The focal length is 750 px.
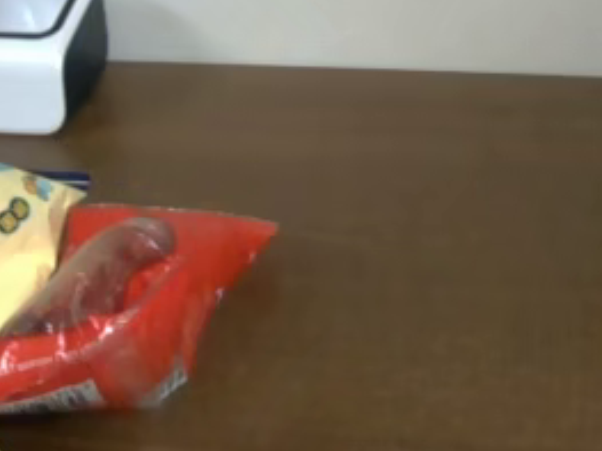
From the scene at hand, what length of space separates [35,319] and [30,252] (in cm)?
7.9

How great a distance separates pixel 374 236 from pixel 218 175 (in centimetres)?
11.7

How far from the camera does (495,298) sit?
378 mm

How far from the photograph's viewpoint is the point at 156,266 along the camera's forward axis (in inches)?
12.22

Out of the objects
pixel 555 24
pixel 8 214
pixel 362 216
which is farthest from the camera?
pixel 555 24

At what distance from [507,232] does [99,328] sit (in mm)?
240

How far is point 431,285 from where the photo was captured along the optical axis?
0.388m

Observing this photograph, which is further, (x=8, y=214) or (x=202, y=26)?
(x=202, y=26)

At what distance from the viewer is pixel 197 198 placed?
461 mm

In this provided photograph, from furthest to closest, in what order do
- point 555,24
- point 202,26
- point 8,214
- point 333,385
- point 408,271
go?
point 202,26
point 555,24
point 408,271
point 8,214
point 333,385

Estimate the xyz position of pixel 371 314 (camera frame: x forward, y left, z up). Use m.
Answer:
(0.370, -0.035, -0.043)

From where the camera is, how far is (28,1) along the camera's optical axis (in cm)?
53.7

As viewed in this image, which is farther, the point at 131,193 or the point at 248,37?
the point at 248,37

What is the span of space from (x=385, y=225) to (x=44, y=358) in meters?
0.212

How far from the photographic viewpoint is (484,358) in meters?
0.344

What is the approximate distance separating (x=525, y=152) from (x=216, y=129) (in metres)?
0.217

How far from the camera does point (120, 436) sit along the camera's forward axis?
31.4 cm

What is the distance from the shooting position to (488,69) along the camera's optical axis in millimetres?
607

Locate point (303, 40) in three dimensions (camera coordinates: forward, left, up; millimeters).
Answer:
(612, -2, 156)

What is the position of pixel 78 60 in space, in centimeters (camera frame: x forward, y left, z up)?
(53.5, 16.0, 12.0)

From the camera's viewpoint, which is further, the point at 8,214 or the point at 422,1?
the point at 422,1

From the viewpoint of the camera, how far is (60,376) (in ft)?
0.929

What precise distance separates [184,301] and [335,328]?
3.28 inches
